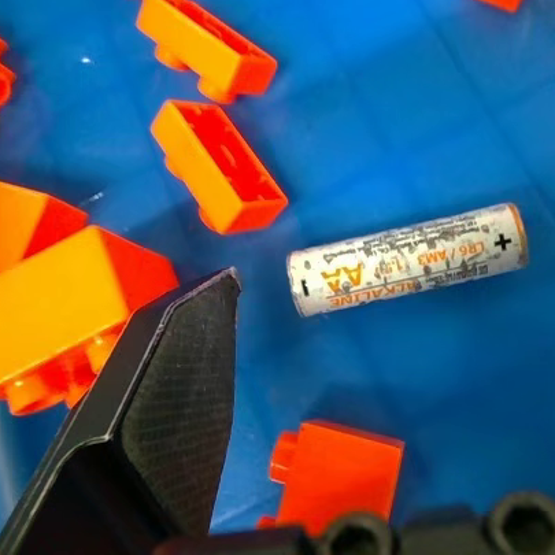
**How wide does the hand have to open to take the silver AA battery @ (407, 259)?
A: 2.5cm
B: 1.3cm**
B

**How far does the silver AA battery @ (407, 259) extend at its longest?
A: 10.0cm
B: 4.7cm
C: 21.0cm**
B

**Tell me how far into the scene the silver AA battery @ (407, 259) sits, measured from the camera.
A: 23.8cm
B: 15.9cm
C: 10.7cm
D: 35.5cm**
C

